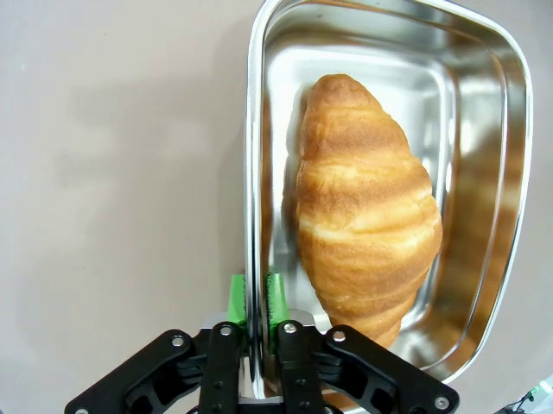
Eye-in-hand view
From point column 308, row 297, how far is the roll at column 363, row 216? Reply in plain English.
approx 7 cm

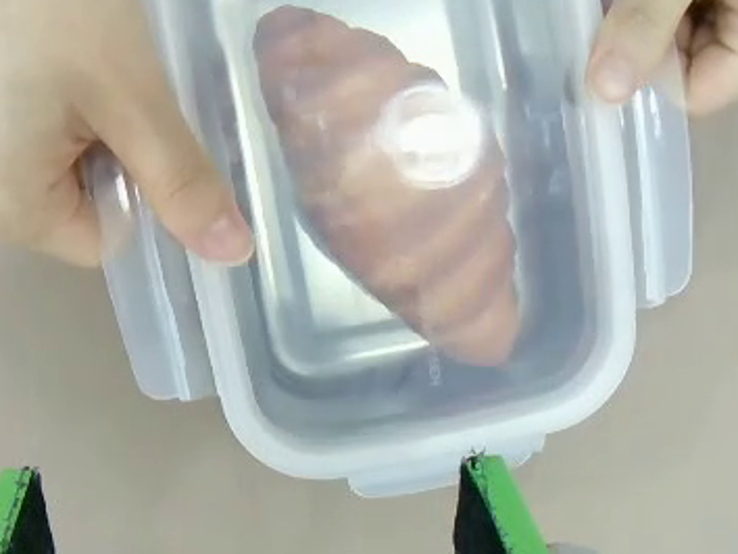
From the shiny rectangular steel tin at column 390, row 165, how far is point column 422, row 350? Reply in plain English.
approx 8 cm

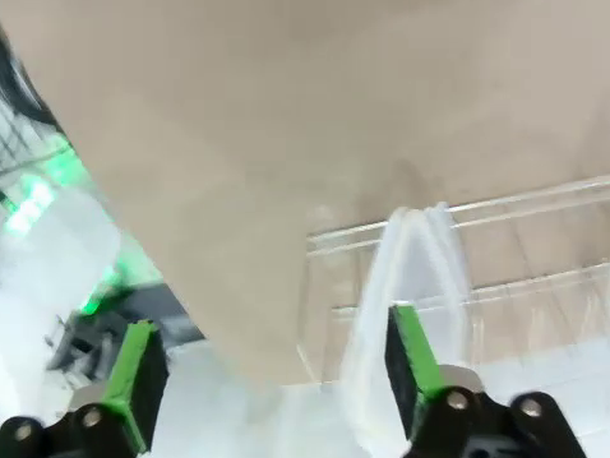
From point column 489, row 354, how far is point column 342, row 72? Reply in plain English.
approx 32 cm

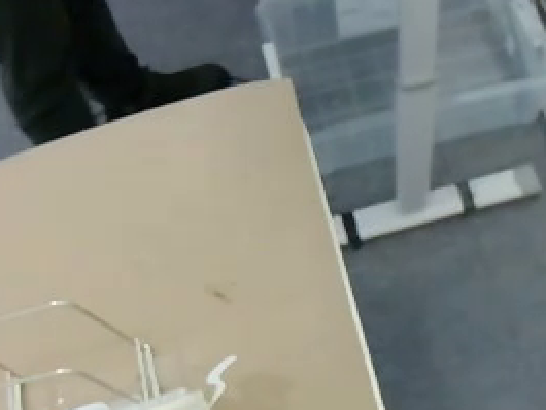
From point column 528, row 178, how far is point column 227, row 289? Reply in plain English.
approx 112 cm

